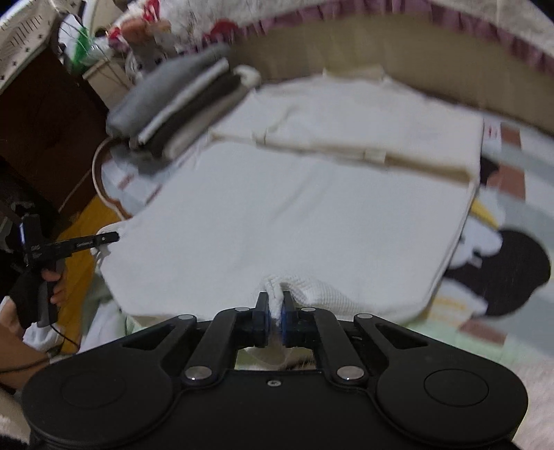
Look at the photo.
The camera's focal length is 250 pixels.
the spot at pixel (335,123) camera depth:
0.419 meters
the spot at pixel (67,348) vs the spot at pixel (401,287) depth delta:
0.149 meters
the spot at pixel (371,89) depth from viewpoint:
0.458 meters
